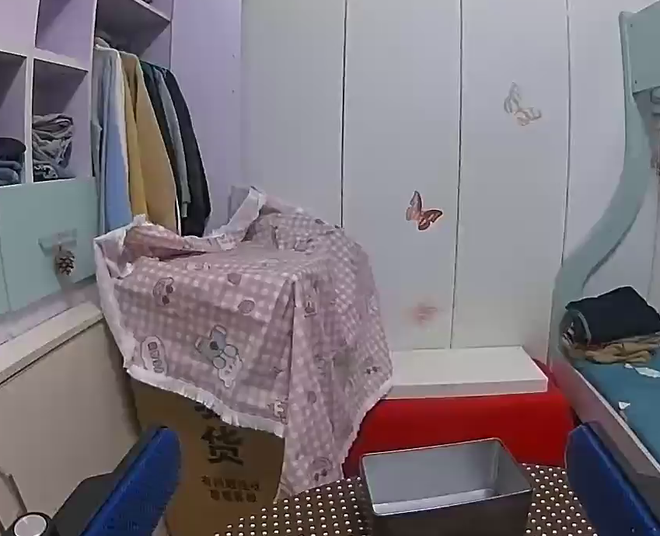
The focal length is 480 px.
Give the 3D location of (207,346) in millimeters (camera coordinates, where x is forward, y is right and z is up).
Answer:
(967, -254, -159)

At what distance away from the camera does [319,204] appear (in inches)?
65.22

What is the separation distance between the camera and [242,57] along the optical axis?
5.177 feet

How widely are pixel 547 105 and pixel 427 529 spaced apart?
156.1 centimetres

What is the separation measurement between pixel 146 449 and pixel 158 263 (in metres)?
1.003

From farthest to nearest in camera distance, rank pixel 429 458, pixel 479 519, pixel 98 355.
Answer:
pixel 98 355 > pixel 429 458 > pixel 479 519

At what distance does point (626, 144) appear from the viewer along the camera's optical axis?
4.855 ft

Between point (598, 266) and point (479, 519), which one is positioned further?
point (598, 266)

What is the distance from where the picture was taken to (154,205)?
122.7 cm

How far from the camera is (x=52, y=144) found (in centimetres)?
99.6

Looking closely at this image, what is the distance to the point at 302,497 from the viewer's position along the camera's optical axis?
0.470 metres

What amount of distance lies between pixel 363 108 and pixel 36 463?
55.32 inches

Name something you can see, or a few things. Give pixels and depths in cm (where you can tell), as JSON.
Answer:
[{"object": "pink checked cloth", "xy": [252, 309], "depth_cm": 93.0}, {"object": "red bench", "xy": [454, 418], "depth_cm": 137.8}, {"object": "empty grey metal box", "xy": [446, 499]}]

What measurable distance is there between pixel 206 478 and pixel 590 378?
1.154 metres

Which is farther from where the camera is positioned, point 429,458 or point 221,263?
point 221,263

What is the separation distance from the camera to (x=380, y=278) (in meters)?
1.690

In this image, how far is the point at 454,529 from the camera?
1.161 ft

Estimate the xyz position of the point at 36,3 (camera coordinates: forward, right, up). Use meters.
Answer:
(0.784, -0.648, 0.575)
